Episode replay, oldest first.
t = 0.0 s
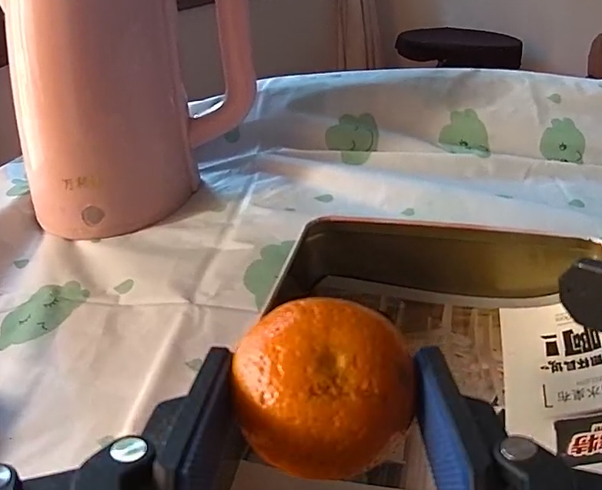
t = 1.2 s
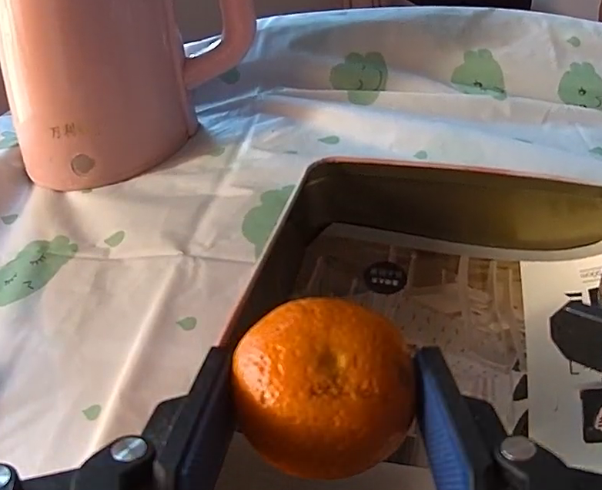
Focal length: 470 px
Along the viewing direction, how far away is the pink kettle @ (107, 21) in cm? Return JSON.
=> {"answer_cm": 24.9}
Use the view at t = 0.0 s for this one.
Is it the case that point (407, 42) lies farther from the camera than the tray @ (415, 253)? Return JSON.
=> {"answer": true}
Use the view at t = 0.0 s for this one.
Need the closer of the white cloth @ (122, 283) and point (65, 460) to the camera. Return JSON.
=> {"answer": "point (65, 460)"}
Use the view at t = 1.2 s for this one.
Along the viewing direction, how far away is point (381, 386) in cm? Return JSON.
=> {"answer_cm": 9.9}
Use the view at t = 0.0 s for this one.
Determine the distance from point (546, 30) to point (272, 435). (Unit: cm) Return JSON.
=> {"answer_cm": 258.4}
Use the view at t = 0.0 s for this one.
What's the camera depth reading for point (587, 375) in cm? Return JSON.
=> {"answer_cm": 17.4}
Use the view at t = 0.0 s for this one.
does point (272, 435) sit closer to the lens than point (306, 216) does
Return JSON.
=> {"answer": true}
